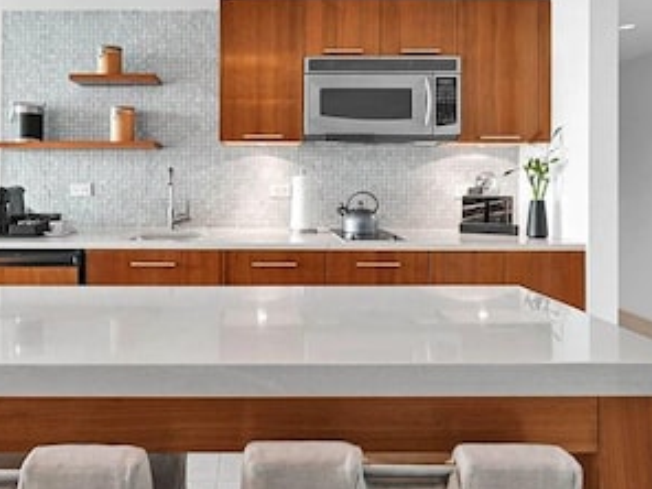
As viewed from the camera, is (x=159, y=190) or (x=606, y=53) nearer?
(x=606, y=53)

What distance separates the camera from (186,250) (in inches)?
168

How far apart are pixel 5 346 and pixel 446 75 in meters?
3.56

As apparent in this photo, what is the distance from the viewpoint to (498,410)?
4.74 feet

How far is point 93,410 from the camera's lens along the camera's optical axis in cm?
139

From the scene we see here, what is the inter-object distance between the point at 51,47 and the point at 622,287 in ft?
16.4

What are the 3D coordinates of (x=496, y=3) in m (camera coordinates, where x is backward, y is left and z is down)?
(-4.61, -0.95, -1.35)

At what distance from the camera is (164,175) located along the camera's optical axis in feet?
16.2

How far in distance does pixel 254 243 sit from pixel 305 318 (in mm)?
2549

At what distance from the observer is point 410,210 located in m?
5.03

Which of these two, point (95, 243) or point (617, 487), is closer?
point (617, 487)

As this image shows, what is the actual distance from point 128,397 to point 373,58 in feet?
11.4

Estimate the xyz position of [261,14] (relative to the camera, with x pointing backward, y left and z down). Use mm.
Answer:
(-4482, 364, -1283)

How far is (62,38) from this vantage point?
4848 mm

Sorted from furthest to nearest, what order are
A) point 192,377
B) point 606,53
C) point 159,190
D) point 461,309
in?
point 159,190 > point 606,53 > point 461,309 > point 192,377

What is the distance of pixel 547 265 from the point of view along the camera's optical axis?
4.32 m

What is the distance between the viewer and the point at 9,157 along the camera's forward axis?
16.0ft

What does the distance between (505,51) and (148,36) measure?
2.10m

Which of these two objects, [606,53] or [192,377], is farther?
[606,53]

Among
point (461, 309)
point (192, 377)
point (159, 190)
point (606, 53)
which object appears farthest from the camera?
point (159, 190)

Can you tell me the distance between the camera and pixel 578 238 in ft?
14.3

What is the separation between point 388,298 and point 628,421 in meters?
0.72

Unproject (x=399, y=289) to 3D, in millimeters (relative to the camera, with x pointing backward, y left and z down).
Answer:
(-2243, -192, 117)
